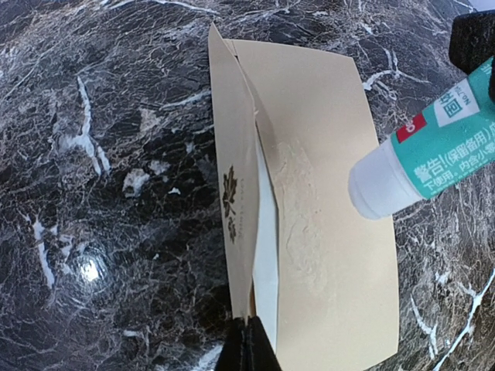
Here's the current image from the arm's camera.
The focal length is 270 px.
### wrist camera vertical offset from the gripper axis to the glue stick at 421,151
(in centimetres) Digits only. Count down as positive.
-7.2

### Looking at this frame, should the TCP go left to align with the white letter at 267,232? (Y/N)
N

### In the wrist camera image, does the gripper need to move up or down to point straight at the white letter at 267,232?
up

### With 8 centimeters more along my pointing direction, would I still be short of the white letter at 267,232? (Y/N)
N

